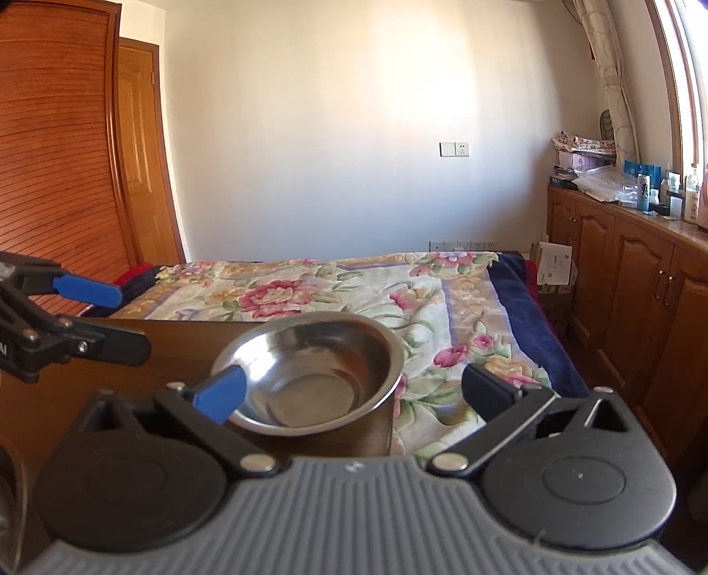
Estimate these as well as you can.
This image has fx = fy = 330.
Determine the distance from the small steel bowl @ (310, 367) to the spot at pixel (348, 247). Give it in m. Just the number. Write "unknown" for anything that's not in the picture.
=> 1.84
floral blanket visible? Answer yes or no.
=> Yes
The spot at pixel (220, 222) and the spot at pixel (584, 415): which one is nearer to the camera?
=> spot at pixel (584, 415)
